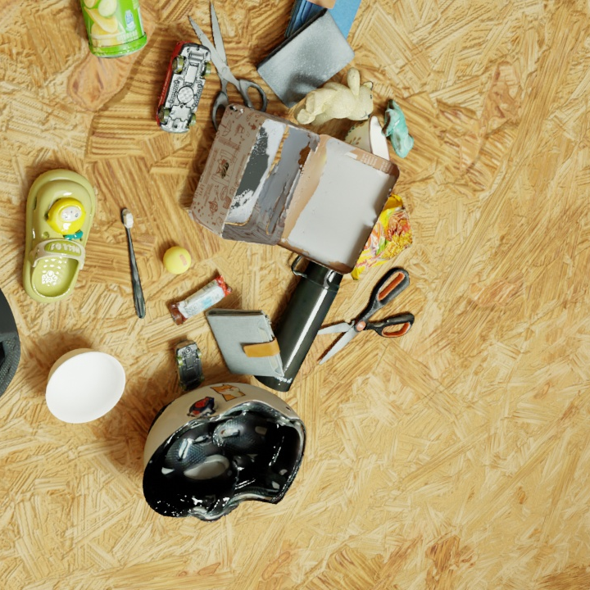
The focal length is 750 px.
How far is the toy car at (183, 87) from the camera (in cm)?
97.9
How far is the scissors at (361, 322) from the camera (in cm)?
134.9
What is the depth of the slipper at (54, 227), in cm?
98.3
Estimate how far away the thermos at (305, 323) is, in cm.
124.0
